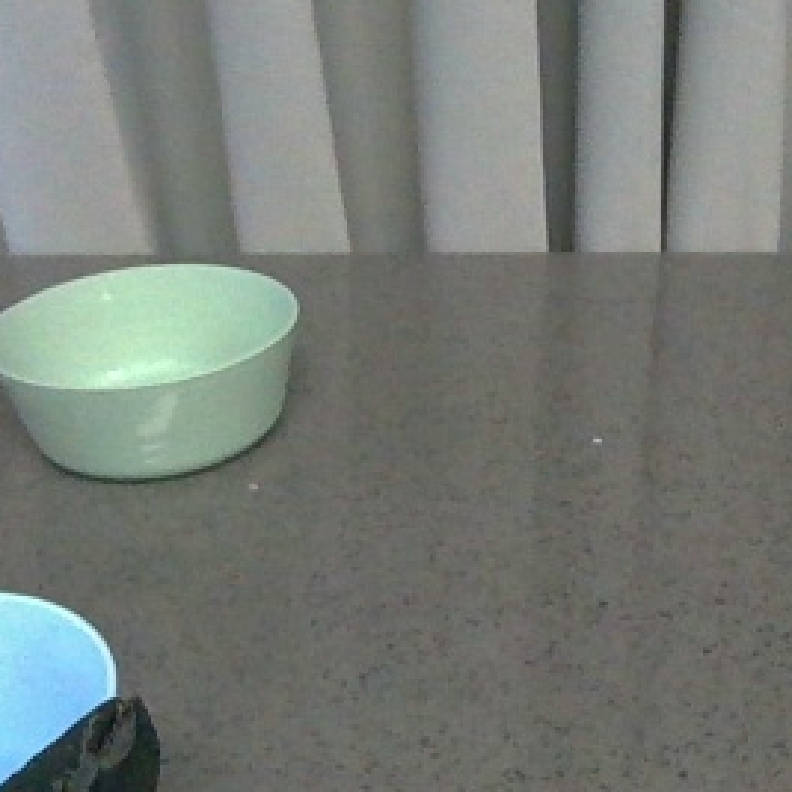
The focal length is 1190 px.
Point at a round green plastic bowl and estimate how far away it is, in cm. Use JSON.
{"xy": [117, 390], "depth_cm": 39.5}
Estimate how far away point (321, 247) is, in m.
0.65
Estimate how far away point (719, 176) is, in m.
0.62
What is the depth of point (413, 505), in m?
0.41
